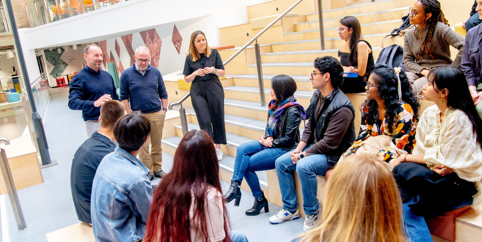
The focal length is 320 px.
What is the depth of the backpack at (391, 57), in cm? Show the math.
Opposite edges: (375, 68), (406, 68)
Physical size ≈ 30.3 cm
Size in pixels = 406 - 375 = 31 px
Depth = focal length × physical size / size in pixels = 320 × 30.3 / 31 = 312.8 cm
